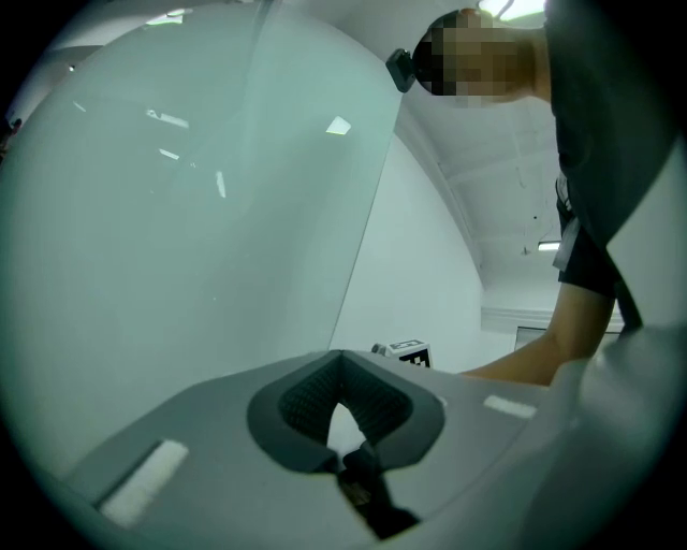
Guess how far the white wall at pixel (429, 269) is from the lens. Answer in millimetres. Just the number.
976
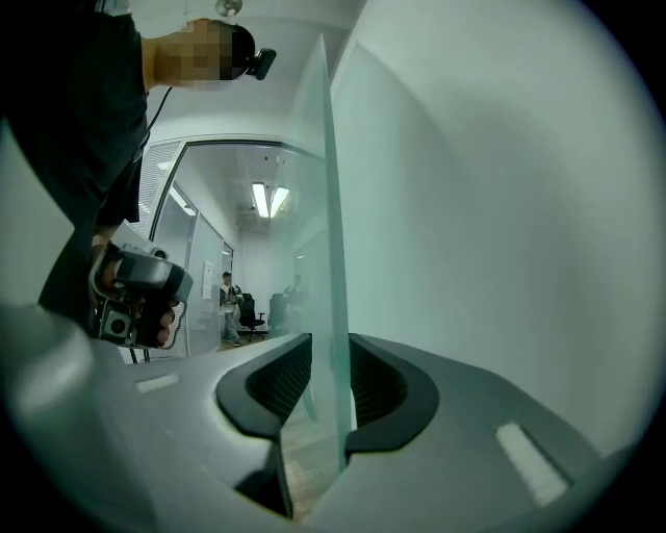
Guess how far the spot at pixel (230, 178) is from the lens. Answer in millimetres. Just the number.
2475
